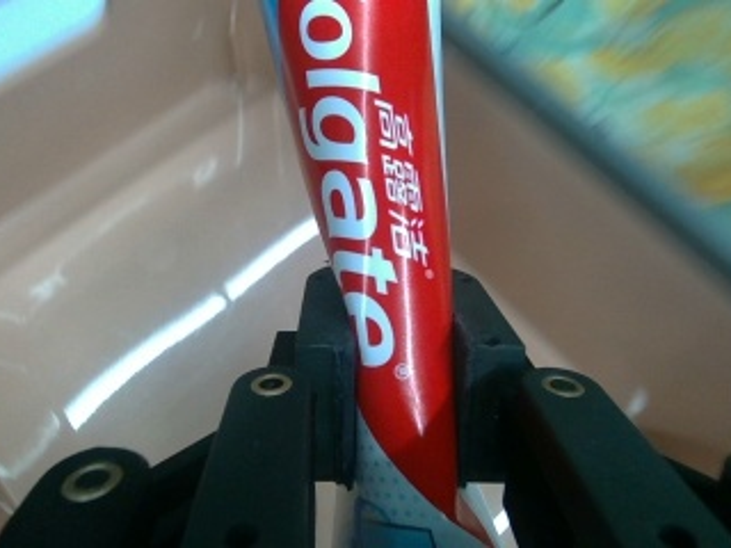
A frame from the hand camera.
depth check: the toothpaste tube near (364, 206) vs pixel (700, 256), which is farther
pixel (700, 256)

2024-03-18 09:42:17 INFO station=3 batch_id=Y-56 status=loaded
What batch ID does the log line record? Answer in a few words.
Y-56

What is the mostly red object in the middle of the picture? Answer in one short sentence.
It is a tube of Colgate toothpaste.

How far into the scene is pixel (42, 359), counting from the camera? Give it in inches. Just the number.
7.0

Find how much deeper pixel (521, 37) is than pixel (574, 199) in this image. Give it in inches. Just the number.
4.0

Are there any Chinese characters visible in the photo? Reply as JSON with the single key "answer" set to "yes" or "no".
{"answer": "yes"}

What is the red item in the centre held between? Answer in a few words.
two black gripper jaws

